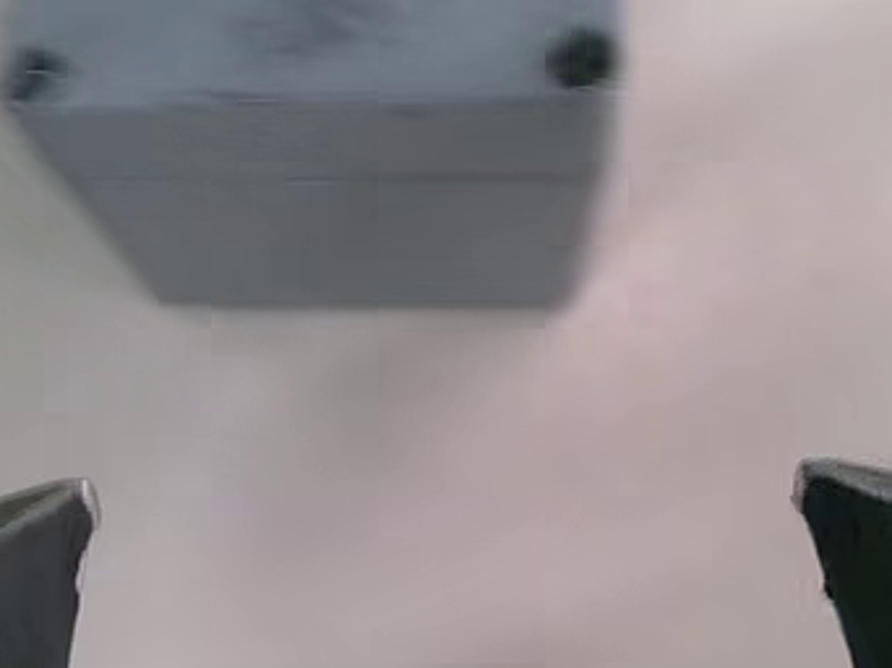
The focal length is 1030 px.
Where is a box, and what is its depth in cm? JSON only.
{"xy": [324, 223], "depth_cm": 15.1}
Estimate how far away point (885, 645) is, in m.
0.09
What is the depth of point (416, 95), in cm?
11.9
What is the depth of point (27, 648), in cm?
8.3
